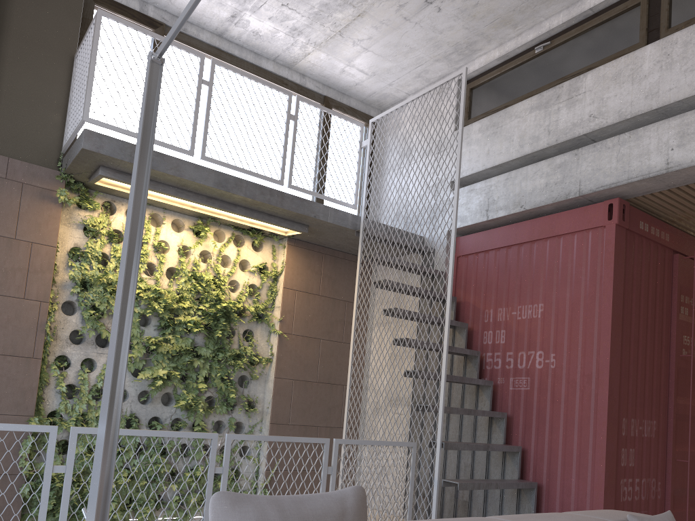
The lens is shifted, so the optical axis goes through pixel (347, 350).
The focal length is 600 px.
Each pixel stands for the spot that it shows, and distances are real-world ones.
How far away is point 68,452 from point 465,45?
18.1 ft

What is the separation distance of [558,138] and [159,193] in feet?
12.0

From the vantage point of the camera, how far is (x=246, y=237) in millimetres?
6571

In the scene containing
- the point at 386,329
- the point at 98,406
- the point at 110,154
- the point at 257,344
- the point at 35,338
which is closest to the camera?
the point at 110,154

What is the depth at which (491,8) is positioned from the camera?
565 cm

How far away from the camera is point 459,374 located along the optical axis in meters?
6.09

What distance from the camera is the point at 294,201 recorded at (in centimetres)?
578

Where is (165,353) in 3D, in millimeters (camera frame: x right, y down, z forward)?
(-1806, 29, 5898)

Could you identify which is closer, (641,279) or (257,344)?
(641,279)

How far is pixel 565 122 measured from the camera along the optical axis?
17.8 ft

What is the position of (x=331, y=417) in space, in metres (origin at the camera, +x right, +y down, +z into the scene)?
(-0.19, 0.79, 6.95)

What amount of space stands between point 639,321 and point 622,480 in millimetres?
1392

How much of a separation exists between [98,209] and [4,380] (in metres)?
1.77

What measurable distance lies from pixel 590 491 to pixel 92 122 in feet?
16.4

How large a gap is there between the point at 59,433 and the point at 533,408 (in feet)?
14.1

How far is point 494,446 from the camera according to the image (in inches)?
203

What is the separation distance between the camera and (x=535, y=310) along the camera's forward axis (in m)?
5.56

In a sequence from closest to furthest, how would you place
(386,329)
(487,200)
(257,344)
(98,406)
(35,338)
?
1. (35,338)
2. (98,406)
3. (487,200)
4. (257,344)
5. (386,329)

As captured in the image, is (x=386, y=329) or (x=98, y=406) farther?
(x=386, y=329)

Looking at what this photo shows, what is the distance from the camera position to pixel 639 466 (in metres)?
5.16

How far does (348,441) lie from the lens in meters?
4.57

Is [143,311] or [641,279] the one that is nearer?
[641,279]

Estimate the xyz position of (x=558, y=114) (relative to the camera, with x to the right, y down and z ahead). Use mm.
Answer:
(1943, -2176, 5488)
